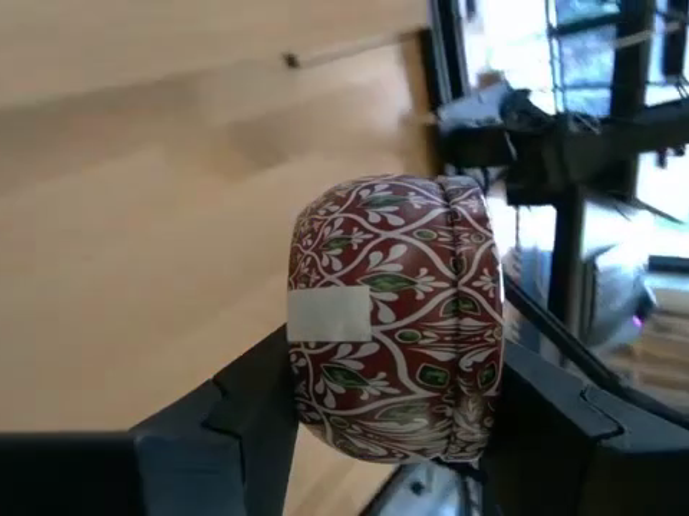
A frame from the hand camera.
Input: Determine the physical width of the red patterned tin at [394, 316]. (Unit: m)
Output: 0.039 metres.
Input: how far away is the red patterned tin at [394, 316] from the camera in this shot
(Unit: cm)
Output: 8.0 centimetres.
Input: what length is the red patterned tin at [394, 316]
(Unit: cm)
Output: 5.7 centimetres.
